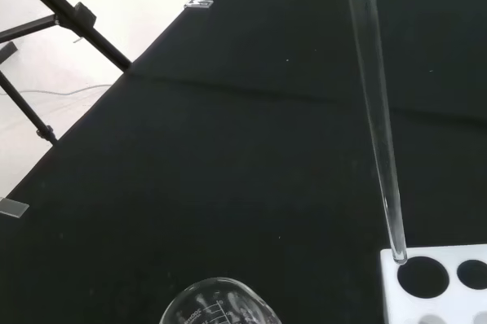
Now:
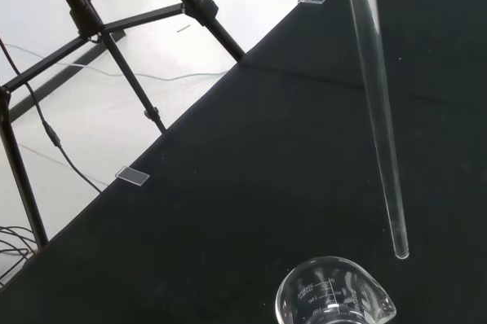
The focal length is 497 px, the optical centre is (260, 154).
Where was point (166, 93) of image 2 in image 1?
[65, 108]
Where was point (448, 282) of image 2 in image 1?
[342, 284]
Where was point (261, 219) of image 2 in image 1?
[153, 240]
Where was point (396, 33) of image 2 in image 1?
[283, 35]
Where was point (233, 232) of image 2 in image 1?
[123, 258]
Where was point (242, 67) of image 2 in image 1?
[129, 78]
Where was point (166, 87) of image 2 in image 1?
[65, 102]
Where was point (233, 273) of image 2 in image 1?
[124, 304]
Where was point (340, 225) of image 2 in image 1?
[235, 237]
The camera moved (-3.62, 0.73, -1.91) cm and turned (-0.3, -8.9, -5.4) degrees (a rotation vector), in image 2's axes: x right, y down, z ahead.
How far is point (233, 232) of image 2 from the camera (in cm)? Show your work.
Same point in image 1: (123, 258)
Lens distortion: small
With the camera's turn undone = (123, 258) rotated by (0.3, 8.9, 5.4) degrees = (195, 243)
Shift in x = 195 - 233 = -38 px
Pixels from centre = 195 - 260 = -65 px
Depth = (focal length * move right - pixels from centre * move ahead) / shift = (497 * (-3.62) - (-65) * (-1.91)) / (-38) = (-1799.14 - 124.15) / (-38) = -1923.29 / (-38) = 50.6 cm
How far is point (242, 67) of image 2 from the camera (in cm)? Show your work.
Same point in image 1: (129, 78)
Lens distortion: small
With the camera's turn undone = (129, 78) rotated by (0.3, 8.9, 5.4) degrees = (216, 69)
Shift in x = 216 - 242 = -26 px
Pixels from centre = 216 - 260 = -44 px
Depth = (focal length * move right - pixels from centre * move ahead) / shift = (497 * (-3.62) - (-44) * (-1.91)) / (-26) = (-1799.14 - 84.04) / (-26) = -1883.18 / (-26) = 72.4 cm
